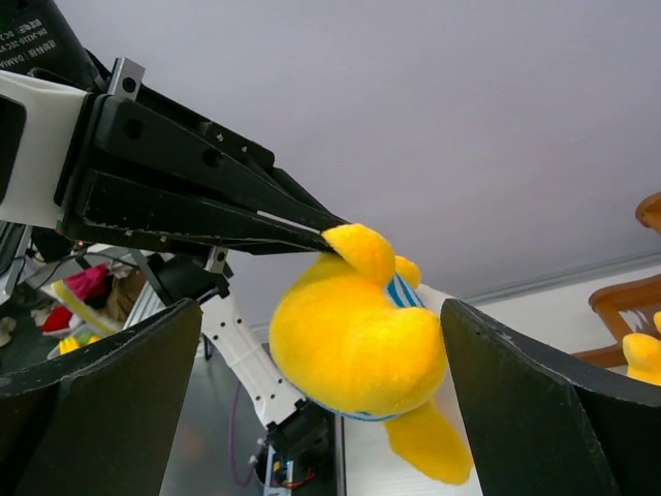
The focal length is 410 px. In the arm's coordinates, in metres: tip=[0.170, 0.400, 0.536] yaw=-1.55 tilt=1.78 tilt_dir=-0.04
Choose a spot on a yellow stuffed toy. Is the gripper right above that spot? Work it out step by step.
Yellow stuffed toy: pixel (356, 340)
Where the gripper would land: (338, 348)
Offset right in the picture ≈ 0.009 m
Offset up in the picture ≈ 0.000 m
Picture right, in the arm's axes = (cos(yaw), sin(yaw)) = (cos(-1.55), sin(-1.55)) = (0.021, -1.000)
Picture up, in the arm's axes = (-sin(yaw), cos(yaw)) = (1.000, 0.021)
Move = offset right * picture right + offset up * picture up = 0.009 * (0.021, -1.000) + 0.000 * (1.000, 0.021) = (0.000, -0.009) m
Target = tip + move = (0.170, 0.400) + (0.000, -0.009) = (0.170, 0.391) m
Distance to move = sqrt(0.000^2 + (-0.009)^2) = 0.009 m
Lined up (within 0.02 m)? 0.009 < 0.02, so yes
